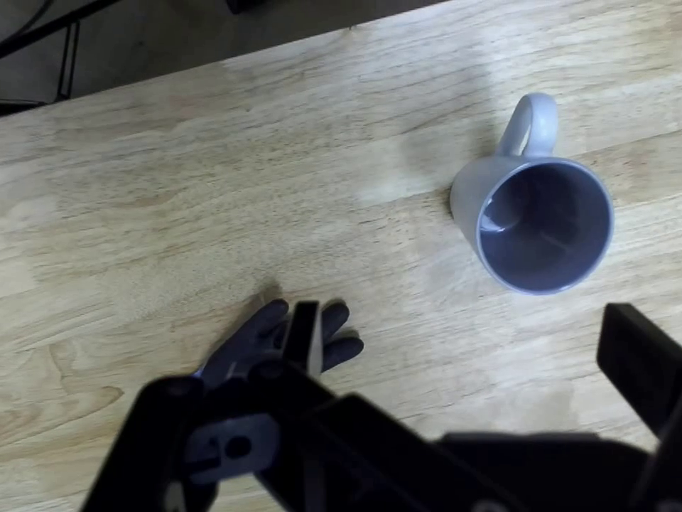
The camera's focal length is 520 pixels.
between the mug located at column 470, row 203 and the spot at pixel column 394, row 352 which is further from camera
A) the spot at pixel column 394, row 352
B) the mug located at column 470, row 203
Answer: A) the spot at pixel column 394, row 352
